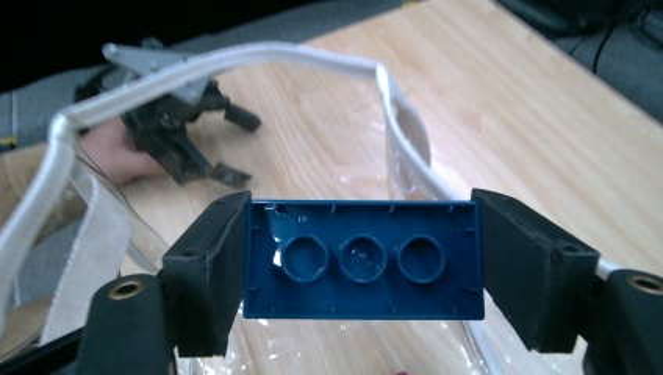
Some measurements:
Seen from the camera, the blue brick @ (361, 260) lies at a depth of 9.0 cm.
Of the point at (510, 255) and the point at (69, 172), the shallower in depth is the point at (510, 255).
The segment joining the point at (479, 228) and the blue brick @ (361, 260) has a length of 3.2 cm.
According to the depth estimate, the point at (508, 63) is 45.3 cm from the camera.
